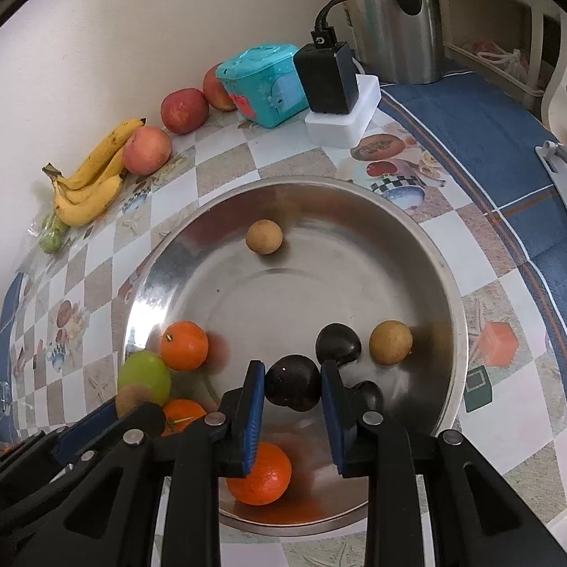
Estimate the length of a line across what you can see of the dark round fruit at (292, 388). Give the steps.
True size ≈ 2.5 cm
Endpoints: (292, 354), (292, 409)
Apparent size = 409 - 354 = 55 px
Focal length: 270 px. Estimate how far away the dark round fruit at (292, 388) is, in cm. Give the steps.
Distance = focal length · true size / apparent size = 270 · 2.5 / 55 = 12.3 cm
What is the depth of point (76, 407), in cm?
22.1
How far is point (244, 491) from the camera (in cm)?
11.6
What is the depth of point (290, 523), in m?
0.11
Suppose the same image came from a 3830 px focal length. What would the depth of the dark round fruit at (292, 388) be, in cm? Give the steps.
Distance = focal length · true size / apparent size = 3830 · 2.5 / 55 = 174.1 cm
